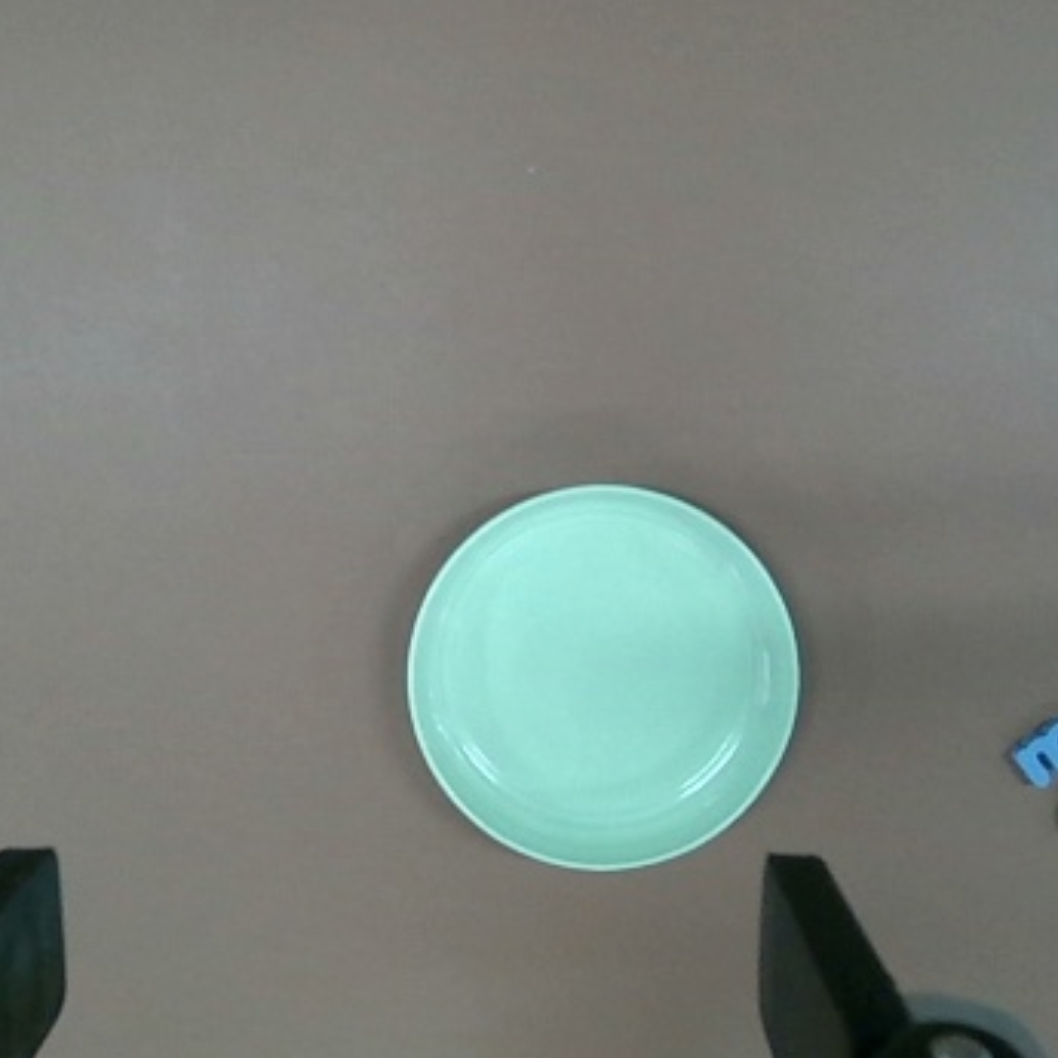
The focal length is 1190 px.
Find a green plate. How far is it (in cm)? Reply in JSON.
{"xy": [599, 679], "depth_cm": 62.9}
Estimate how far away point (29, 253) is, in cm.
62.5
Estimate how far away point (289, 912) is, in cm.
64.4
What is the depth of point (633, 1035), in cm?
64.5
